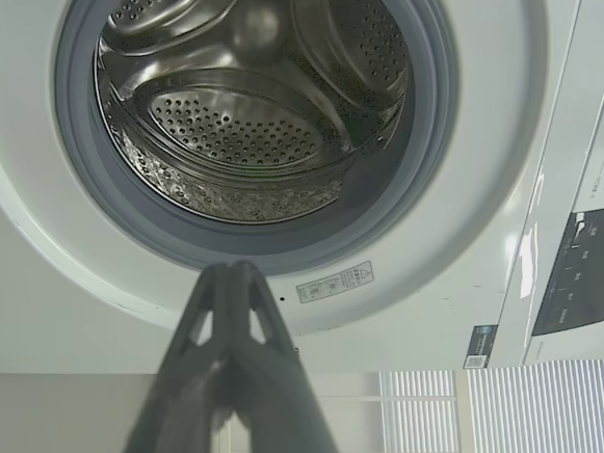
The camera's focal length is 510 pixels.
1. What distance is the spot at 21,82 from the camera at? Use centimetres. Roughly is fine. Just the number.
43
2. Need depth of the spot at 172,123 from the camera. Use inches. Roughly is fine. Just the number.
33
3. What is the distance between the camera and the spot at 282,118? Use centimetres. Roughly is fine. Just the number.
86
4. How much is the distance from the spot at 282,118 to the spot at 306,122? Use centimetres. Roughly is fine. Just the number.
4
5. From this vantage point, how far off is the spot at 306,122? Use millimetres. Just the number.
856
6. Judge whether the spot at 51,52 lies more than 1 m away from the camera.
nope
